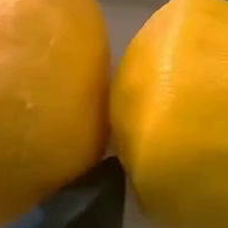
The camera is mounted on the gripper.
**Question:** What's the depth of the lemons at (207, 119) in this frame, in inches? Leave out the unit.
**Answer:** 3.2

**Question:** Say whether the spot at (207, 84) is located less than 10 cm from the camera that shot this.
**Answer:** yes

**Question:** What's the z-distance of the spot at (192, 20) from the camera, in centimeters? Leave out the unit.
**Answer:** 8.9

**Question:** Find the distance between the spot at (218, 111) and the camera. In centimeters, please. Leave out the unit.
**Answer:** 8.1

